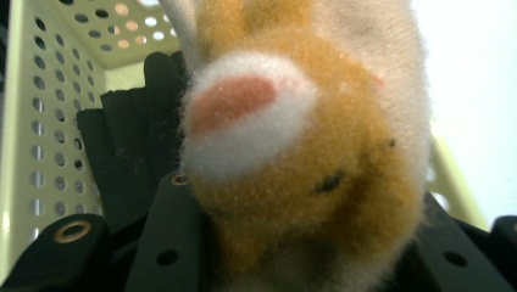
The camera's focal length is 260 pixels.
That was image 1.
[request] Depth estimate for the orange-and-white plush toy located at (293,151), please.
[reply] 0.052 m
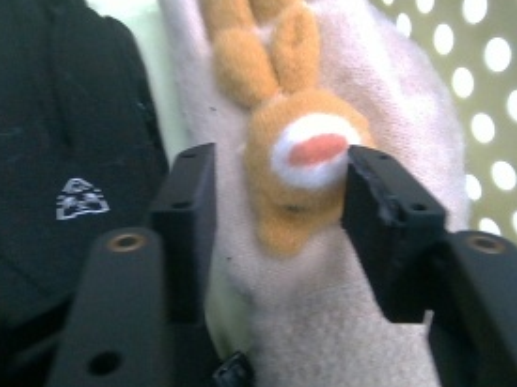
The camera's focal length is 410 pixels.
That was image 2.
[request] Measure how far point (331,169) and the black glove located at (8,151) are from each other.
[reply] 0.101 m
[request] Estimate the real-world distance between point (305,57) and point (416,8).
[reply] 0.043 m
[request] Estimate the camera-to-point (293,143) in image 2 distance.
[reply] 0.107 m
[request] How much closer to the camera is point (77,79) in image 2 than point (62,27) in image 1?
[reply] 0.052 m
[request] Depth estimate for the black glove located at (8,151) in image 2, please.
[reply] 0.127 m
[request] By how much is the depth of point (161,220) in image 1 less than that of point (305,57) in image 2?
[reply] 0.052 m
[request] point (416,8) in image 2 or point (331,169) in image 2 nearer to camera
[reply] Point (331,169) in image 2
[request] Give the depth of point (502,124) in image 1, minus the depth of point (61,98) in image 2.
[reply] 0.075 m
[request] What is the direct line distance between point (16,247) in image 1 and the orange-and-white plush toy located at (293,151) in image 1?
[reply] 0.146 m
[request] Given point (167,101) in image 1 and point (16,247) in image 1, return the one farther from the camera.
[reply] Point (167,101) in image 1
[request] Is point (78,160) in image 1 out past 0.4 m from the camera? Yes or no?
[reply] No
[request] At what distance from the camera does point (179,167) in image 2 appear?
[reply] 0.095 m
